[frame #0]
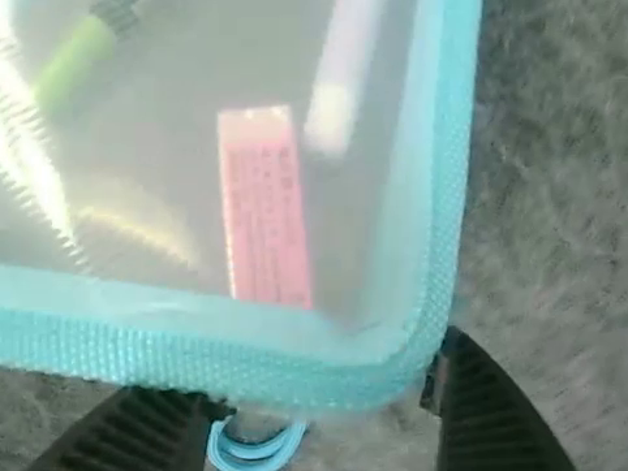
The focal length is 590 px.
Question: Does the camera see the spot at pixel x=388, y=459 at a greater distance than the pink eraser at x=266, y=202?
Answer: yep

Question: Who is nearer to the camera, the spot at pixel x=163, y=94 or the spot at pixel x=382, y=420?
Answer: the spot at pixel x=163, y=94

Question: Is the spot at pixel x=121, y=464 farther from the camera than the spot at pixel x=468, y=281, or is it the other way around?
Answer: the spot at pixel x=468, y=281

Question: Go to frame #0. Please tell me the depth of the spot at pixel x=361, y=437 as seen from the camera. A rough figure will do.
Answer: 24cm

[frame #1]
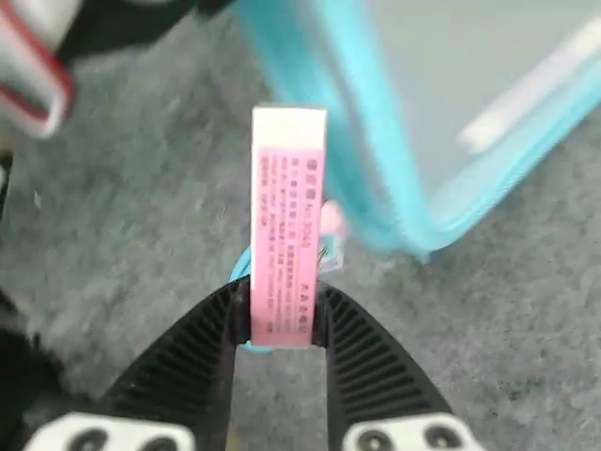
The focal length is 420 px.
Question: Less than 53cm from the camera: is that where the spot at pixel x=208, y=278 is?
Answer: yep

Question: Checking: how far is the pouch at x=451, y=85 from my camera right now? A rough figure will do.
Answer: 21cm

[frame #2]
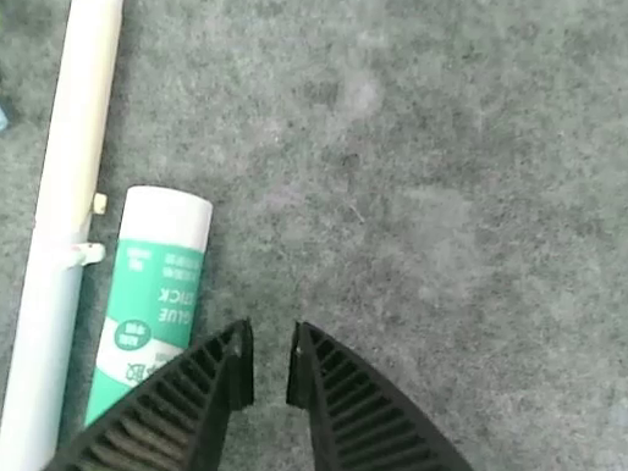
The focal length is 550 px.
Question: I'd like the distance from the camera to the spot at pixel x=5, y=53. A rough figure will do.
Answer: 14cm

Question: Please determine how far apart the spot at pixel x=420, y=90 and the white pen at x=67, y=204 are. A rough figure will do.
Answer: 9cm

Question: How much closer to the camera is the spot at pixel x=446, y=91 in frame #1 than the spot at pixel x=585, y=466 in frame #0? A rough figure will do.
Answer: 3cm

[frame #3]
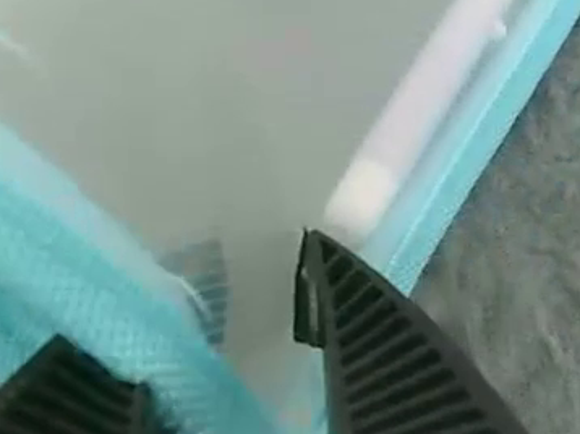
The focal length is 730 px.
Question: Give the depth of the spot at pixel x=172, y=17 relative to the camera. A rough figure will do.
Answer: 16cm

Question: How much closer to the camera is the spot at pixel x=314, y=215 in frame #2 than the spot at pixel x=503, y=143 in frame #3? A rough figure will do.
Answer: 5cm

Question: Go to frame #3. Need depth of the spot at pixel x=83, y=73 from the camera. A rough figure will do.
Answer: 15cm

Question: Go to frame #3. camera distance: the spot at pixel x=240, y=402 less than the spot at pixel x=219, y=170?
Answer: yep

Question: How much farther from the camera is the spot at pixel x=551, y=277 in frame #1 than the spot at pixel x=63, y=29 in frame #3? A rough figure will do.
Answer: 9cm

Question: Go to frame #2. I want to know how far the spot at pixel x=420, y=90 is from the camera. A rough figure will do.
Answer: 15cm

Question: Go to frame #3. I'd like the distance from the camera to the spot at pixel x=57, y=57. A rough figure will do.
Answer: 15cm

